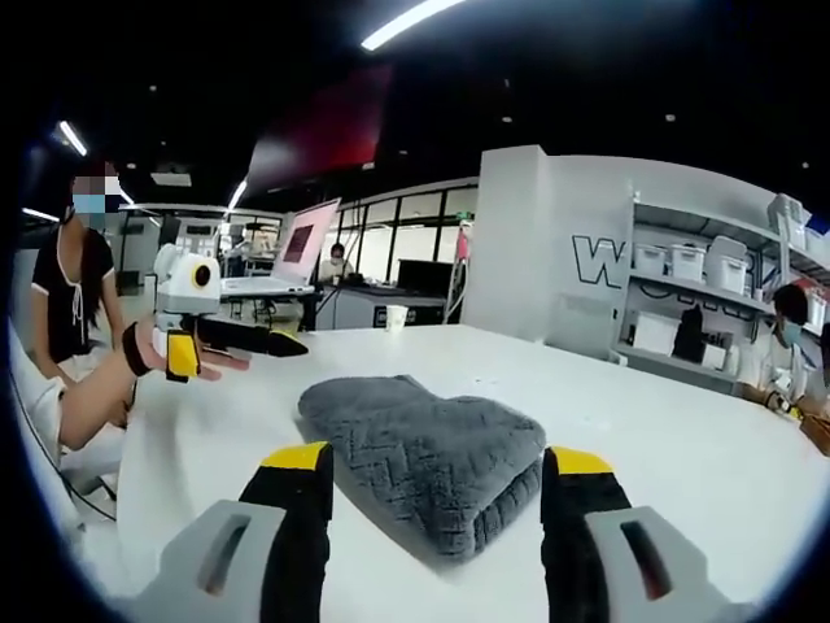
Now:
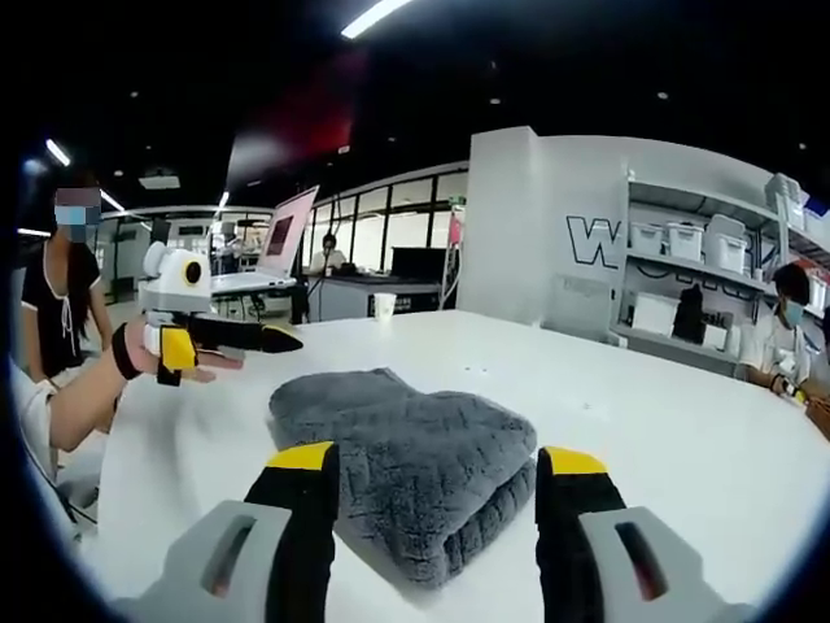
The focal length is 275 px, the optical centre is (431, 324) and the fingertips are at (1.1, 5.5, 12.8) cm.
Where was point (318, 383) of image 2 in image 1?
[347, 386]
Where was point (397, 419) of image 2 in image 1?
[427, 418]
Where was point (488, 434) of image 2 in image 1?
[506, 432]
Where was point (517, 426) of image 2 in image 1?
[530, 427]
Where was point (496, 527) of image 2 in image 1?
[512, 512]
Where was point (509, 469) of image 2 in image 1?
[525, 460]
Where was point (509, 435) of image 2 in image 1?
[523, 434]
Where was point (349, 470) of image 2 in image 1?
[388, 460]
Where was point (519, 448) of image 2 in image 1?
[532, 444]
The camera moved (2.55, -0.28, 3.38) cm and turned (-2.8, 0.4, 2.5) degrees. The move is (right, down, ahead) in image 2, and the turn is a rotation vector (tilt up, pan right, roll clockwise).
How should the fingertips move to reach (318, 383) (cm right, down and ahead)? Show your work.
Match in image 1: (347, 386)
Lens distortion: too large to triangulate
Depth by eye ≈ 27.0 cm
Right of the camera ≈ -12.1 cm
Down from the camera ≈ 6.2 cm
Offset = (right, down, depth) − fingertips = (-12.1, 6.2, 27.0) − (1.1, 5.5, 12.8) = (-13.2, 0.7, 14.2) cm
Between the fingers? no
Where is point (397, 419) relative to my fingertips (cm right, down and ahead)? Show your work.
Match in image 1: (427, 418)
Lens distortion: small
Corrected for the turn = (427, 418) rotated by (2.8, -0.4, -2.5) degrees = (429, 403)
Shift in x = 429 − 397 = 32 px
Pixels from centre = 429 − 431 = -2 px
Depth = (focal length × move right − pixels from centre × move ahead) / shift = (275 × 2.55 − (-2) × 3.38) / 32 = (701.25 − (-6.76)) / 32 = 708.01 / 32 = 22.1 cm
Right of the camera ≈ -2.9 cm
Down from the camera ≈ 8.0 cm
Offset = (right, down, depth) − fingertips = (-2.9, 8.0, 22.1) − (1.1, 5.5, 12.8) = (-4.0, 2.5, 9.3) cm
Between the fingers? no
